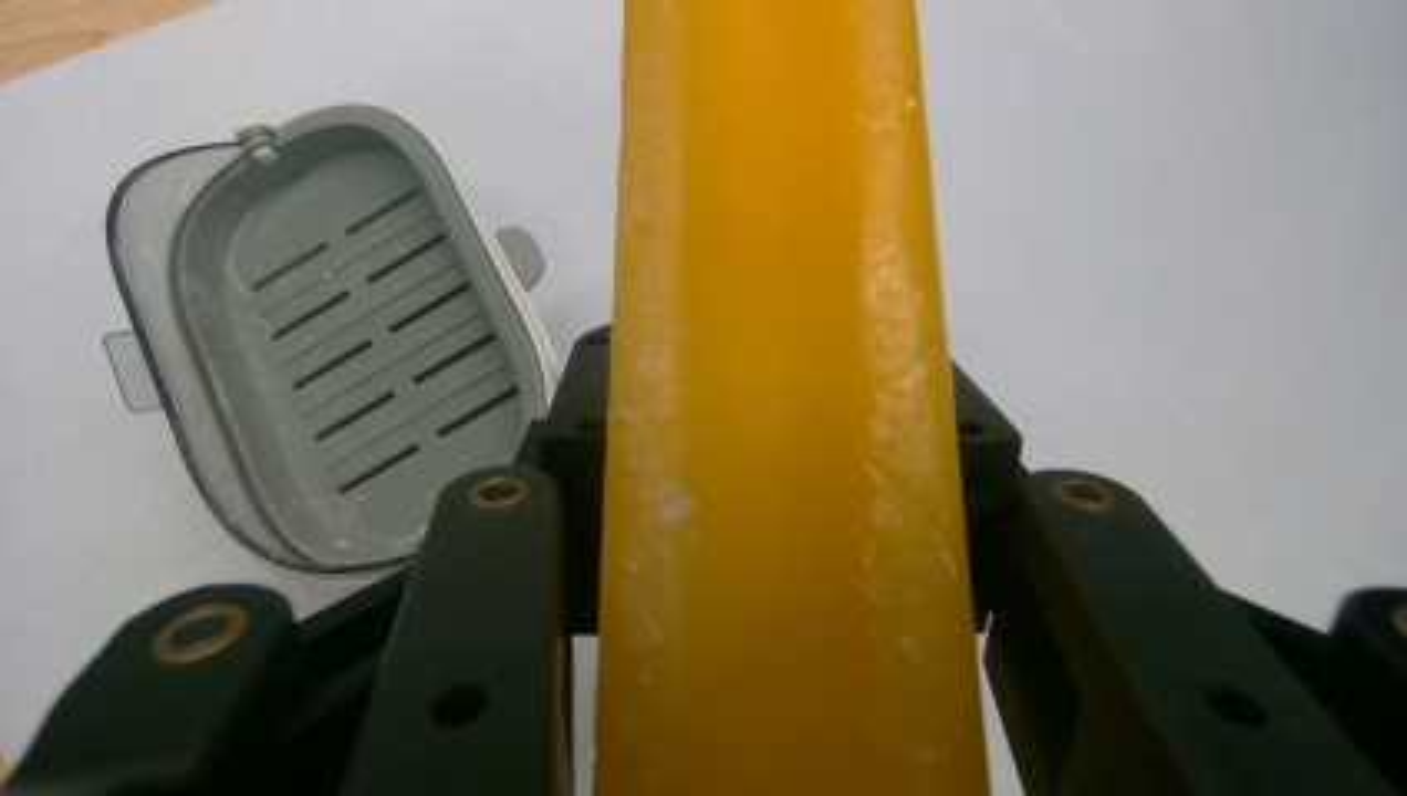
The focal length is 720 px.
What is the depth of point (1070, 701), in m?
0.07
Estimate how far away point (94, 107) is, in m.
0.24
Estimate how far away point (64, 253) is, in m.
0.23
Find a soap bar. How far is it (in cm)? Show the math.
Pixel: (774, 383)
Edges: (608, 398), (954, 398)
Span in the image = 954 - 608 = 346 px
True span ≈ 3.7 cm
Distance from the camera = focal length · true span / span in the image = 720 · 3.7 / 346 = 7.7 cm
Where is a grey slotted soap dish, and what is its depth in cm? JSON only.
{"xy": [333, 333], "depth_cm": 19.7}
